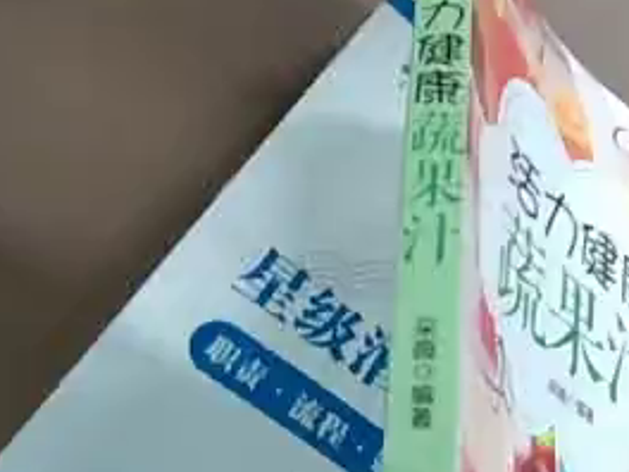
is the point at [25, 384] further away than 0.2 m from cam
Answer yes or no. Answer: Yes
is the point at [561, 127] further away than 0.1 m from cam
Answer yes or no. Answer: Yes
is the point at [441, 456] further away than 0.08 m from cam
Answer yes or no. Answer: Yes
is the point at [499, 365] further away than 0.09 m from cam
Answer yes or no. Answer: Yes
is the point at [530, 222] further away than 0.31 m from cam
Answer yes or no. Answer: No
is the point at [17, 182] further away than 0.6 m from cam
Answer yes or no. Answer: No
